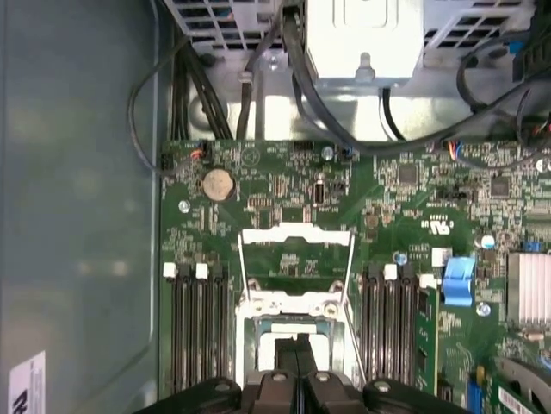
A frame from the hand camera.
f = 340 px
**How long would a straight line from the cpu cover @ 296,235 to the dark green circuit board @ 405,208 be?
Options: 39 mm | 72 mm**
72 mm

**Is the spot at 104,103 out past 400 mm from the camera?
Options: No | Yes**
No

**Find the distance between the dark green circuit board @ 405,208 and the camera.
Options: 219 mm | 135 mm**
219 mm

